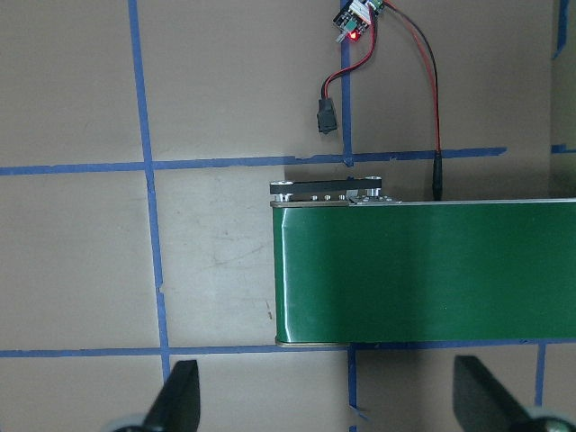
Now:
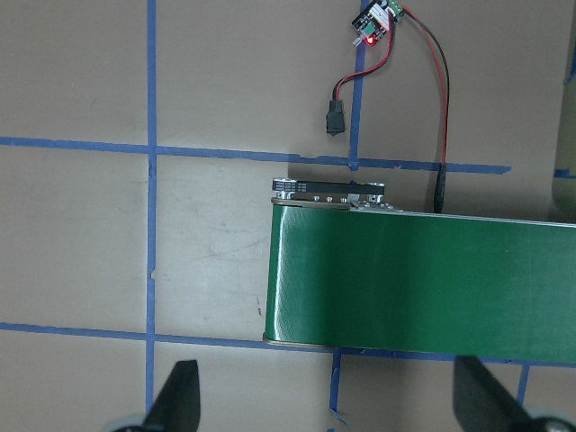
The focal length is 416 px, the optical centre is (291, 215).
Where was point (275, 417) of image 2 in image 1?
[296, 419]
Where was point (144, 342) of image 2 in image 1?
[159, 357]
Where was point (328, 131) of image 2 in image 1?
[320, 130]
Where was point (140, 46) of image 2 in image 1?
[127, 65]
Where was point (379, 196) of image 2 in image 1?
[377, 190]
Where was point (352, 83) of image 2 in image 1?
[339, 79]
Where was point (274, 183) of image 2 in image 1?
[272, 186]
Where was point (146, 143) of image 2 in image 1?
[142, 160]
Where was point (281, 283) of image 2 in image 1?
[288, 286]
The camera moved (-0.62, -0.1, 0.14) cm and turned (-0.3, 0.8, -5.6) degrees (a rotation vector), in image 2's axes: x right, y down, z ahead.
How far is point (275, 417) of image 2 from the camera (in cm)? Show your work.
Same point in image 1: (296, 419)
Lens distortion: small
Without the rotation = (296, 419) rotated by (0.3, -0.8, 5.6) degrees = (270, 416)
Shift in x = 270 − 275 = -5 px, too small to triangulate
Depth ≈ 55.3 cm
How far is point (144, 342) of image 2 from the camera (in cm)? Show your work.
Same point in image 1: (159, 357)
Lens distortion: small
Without the rotation = (159, 357) rotated by (0.3, -0.8, 5.6) degrees = (140, 341)
Shift in x = 140 − 144 = -4 px, too small to triangulate
Depth ≈ 54.2 cm
